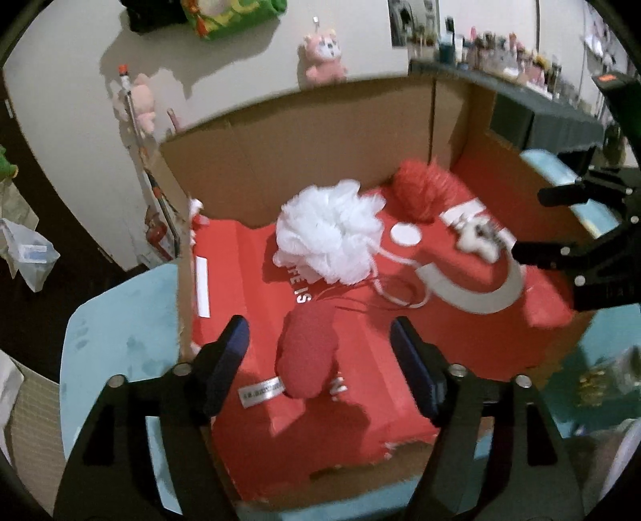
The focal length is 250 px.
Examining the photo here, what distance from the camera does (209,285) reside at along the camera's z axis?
19.8 cm

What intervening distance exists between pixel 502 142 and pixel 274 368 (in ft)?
1.098

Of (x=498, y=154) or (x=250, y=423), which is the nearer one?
(x=250, y=423)

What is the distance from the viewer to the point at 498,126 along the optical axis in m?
0.571

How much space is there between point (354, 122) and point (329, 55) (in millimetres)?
760

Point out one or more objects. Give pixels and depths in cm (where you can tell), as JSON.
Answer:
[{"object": "light blue table", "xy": [115, 328], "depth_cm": 22.6}, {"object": "red-lined cardboard box", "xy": [304, 152], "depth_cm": 22.9}, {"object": "white mesh pouf", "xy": [328, 232]}, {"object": "red knitted ball", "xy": [424, 188], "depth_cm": 21.8}]

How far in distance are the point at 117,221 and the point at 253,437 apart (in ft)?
4.399

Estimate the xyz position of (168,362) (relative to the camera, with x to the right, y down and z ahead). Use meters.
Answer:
(-0.149, 0.106, 0.197)

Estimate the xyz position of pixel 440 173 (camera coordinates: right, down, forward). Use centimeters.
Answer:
(12.3, -8.2, 21.6)

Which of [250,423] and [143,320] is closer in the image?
[250,423]

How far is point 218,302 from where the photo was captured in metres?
0.192

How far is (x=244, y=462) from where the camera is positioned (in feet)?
0.369

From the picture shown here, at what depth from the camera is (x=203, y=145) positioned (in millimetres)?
187

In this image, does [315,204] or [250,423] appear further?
[315,204]

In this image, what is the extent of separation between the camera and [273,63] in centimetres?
73.2

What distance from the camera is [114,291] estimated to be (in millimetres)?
264

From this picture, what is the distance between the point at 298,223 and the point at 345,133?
11.2cm

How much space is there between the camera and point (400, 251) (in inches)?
9.20
